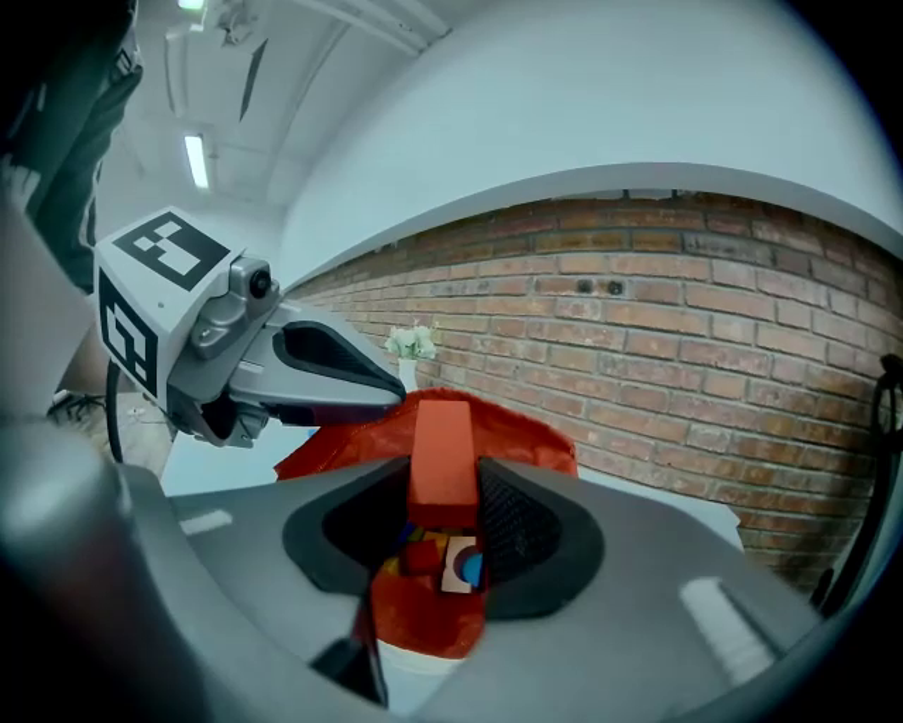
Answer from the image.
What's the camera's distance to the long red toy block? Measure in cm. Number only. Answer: 10.2
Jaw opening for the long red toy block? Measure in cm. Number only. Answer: 3.0
